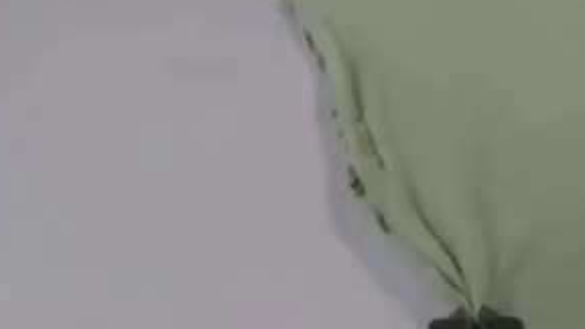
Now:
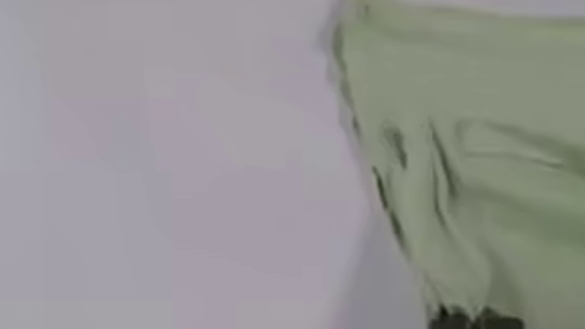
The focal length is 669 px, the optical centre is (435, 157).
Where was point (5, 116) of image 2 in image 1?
out of view
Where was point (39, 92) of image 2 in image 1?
out of view
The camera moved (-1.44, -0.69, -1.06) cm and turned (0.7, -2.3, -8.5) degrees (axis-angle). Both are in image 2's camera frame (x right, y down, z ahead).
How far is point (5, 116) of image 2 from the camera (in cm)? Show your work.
Match in image 1: out of view, so can't triangulate
Depth ≈ 32.1 cm
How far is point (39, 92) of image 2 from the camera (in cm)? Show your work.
Match in image 1: out of view, so can't triangulate
Depth ≈ 34.0 cm
